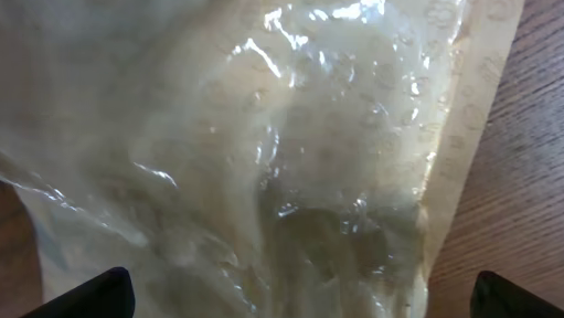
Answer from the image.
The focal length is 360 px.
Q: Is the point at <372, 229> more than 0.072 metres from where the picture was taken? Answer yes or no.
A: yes
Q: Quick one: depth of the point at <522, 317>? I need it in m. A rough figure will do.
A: Maybe 0.07 metres.
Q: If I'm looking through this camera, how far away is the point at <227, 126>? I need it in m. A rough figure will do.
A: Maybe 0.10 metres.
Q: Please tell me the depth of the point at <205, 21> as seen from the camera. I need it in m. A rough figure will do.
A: It's about 0.09 metres away.
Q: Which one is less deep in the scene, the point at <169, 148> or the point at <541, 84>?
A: The point at <541, 84> is in front.
